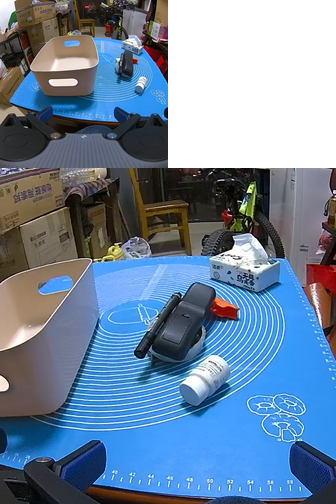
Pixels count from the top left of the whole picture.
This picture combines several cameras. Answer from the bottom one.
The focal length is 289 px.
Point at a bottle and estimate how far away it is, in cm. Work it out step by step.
Pixel: (206, 379)
Edges: (184, 399), (225, 361)
Apparent size = √((225 - 184)² + (399 - 361)²) = 56 px
Physical size ≈ 6.8 cm
Distance from the camera = focal length · physical size / apparent size = 289 · 6.8 / 56 = 35.1 cm
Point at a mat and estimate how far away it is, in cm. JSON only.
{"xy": [165, 446], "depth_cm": 30.2}
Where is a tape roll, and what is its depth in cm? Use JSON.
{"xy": [200, 343], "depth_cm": 41.4}
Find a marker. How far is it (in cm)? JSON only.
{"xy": [157, 325], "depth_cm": 39.7}
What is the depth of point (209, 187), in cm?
279.1
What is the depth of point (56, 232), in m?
1.086
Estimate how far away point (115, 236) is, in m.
1.869
